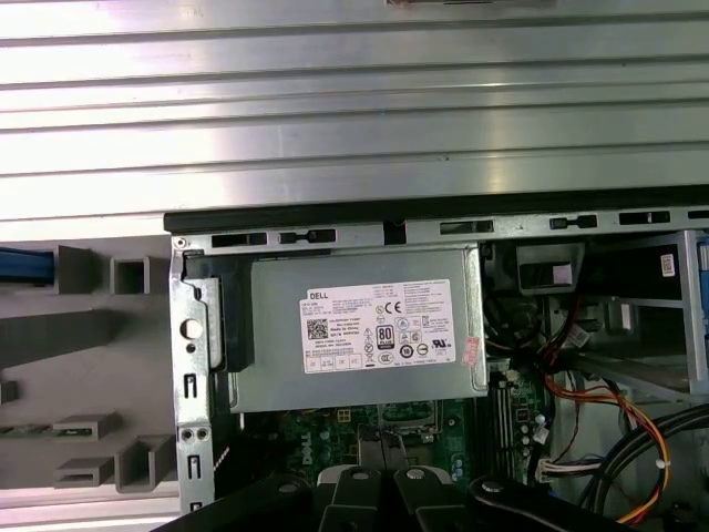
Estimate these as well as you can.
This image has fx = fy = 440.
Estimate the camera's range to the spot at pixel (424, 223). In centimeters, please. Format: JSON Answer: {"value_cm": 21.5}
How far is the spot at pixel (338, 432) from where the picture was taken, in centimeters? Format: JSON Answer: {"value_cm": 35.5}
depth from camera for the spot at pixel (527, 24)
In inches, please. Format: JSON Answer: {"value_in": 15.4}
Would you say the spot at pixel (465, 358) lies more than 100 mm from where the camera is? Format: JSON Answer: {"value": true}
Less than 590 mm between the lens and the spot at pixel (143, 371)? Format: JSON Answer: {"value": true}
